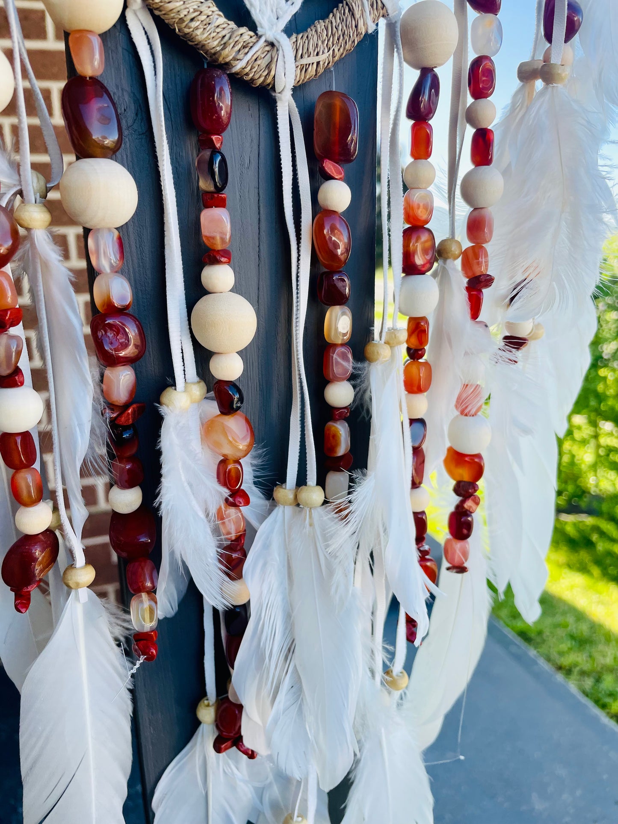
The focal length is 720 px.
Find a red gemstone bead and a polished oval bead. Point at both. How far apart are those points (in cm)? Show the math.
Red gemstone bead: pixel (211, 101), depth ≈ 19.7 cm
Polished oval bead: pixel (90, 118), depth ≈ 18.5 cm
Offset in the image plane ≈ 3.1 cm
Depth offset = 19.7 − 18.5 = 1.2 cm
Total distance = √(offset in the image plane² + depth offset²) = √(3.1² + 1.2²) = 3.3 cm
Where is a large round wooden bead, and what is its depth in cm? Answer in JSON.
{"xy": [98, 193], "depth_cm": 18.5}
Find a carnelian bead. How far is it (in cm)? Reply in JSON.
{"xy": [331, 239], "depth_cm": 21.7}
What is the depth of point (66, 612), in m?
0.217
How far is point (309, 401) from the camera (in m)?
0.244
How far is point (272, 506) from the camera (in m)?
0.246
